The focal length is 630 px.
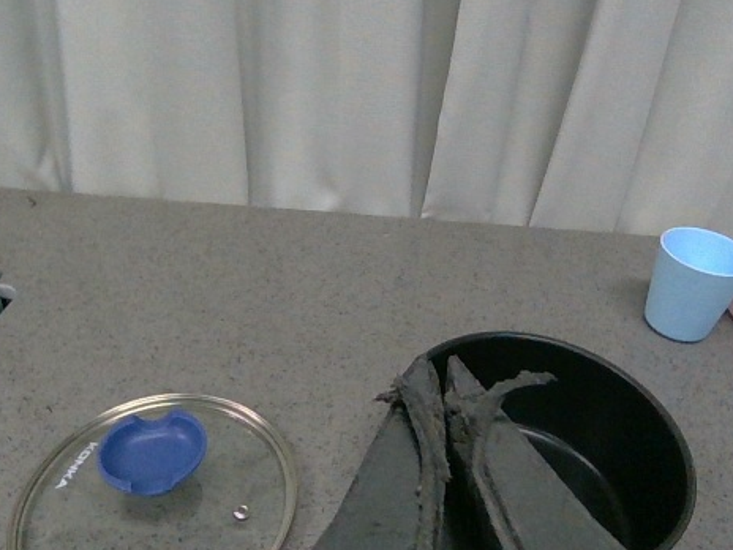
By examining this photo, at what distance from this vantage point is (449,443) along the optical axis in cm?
8.5

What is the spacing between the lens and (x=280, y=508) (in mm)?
397

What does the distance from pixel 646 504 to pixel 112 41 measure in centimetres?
61.1

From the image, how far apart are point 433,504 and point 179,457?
0.33 m

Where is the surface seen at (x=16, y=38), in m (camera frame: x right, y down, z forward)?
(-0.357, -0.241, 0.636)

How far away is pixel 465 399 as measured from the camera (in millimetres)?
87

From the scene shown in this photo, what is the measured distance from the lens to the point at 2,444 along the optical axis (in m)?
0.43

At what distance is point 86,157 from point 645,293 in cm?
61.3

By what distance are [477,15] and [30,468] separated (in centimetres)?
51.3

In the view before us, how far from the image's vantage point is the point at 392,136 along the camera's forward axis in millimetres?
658

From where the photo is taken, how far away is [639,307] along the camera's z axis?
0.60 metres

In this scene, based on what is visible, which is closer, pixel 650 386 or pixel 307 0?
pixel 650 386

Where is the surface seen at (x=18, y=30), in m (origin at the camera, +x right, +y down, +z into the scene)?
(-0.354, -0.248, 0.633)

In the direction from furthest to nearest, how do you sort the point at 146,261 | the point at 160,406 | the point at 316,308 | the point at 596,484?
the point at 146,261, the point at 316,308, the point at 160,406, the point at 596,484

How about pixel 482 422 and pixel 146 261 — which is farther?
pixel 146 261

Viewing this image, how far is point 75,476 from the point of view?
405 millimetres

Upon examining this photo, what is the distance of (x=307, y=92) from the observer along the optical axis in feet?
2.12

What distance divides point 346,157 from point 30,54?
0.35 m

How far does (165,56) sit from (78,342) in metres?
0.30

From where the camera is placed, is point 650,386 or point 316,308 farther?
point 316,308

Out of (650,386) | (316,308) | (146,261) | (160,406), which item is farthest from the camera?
(146,261)

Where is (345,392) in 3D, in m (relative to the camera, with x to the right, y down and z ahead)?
(-0.016, 0.090, 0.487)

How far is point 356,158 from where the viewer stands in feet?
2.22
